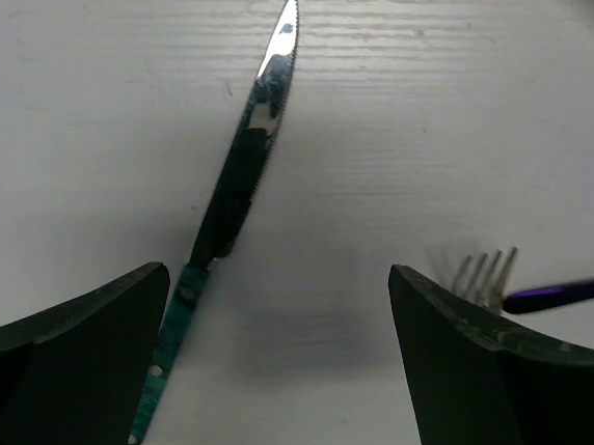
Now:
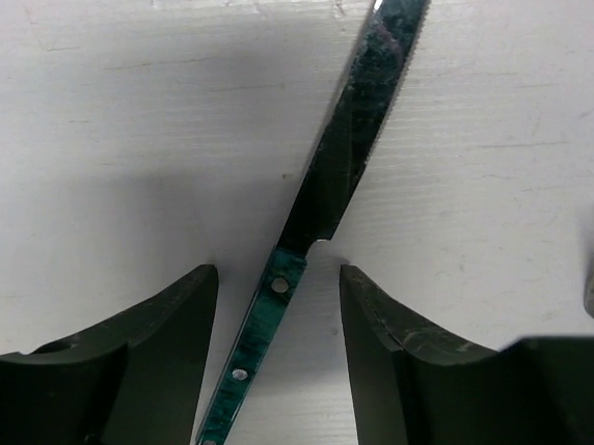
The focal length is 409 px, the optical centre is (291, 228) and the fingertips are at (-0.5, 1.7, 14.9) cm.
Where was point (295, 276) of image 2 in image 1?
[199, 286]
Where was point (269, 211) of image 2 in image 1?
[181, 234]
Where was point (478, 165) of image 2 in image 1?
[341, 207]
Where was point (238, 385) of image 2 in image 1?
[155, 381]
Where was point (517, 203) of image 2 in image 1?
[375, 238]
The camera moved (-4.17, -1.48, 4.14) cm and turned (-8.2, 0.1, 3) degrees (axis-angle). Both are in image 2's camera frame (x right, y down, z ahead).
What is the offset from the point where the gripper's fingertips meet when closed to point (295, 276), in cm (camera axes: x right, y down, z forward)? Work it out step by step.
Match in image 1: (199, 286)
Lens distortion: small
Without the rotation = (199, 286) rotated by (8.2, -0.1, -3) degrees = (201, 232)
Shift in x = 201 - 295 = -94 px
Pixels from centre = 201 - 291 = -90 px
Depth = (focal length × move right - pixels from centre × move ahead) / shift = (409 × (-4.17) - (-90) × 4.14) / (-94) = (-1705.53 - (-372.6)) / (-94) = -1332.93 / (-94) = 14.2 cm
Right of the camera = (x - centre x) × depth / focal length = (295 - 291) × 14.2 / 409 = 0.1 cm
Down from the camera = (y - centre y) × depth / focal length = (276 - 228) × 14.2 / 409 = 1.7 cm
From the fingertips = (right, down, depth) - fingertips = (0.1, 1.7, 14.2) - (-0.5, 1.7, 14.9) = (0.6, 0.0, -0.7) cm
If I closed now, would that point be between the fingertips? yes
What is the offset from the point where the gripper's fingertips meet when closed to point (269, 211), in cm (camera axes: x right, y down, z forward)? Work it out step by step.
Match in image 1: (181, 234)
Lens distortion: small
Without the rotation = (181, 234) rotated by (8.2, -0.1, -3) degrees = (178, 181)
Shift in x = 178 - 269 = -91 px
Pixels from centre = 178 - 291 = -113 px
Depth = (focal length × move right - pixels from centre × move ahead) / shift = (409 × (-4.17) - (-113) × 4.14) / (-91) = (-1705.53 - (-467.82)) / (-91) = -1237.71 / (-91) = 13.6 cm
Right of the camera = (x - centre x) × depth / focal length = (269 - 291) × 13.6 / 409 = -0.7 cm
Down from the camera = (y - centre y) × depth / focal length = (211 - 228) × 13.6 / 409 = -0.6 cm
From the fingertips = (right, down, depth) - fingertips = (-0.7, -0.6, 13.6) - (-0.5, 1.7, 14.9) = (-0.2, -2.3, -1.3) cm
If I closed now, would that point be between the fingertips? no
